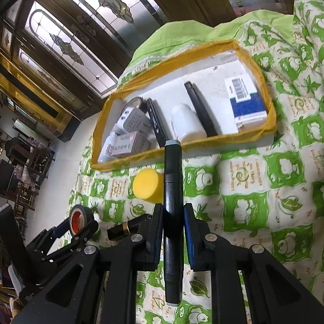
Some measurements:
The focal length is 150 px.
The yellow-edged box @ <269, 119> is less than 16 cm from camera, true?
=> yes
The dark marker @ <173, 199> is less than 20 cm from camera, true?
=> yes
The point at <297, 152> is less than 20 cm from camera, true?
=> yes
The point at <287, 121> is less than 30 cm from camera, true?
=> yes
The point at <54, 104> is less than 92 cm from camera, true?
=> no
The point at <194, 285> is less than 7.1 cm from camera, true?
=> no
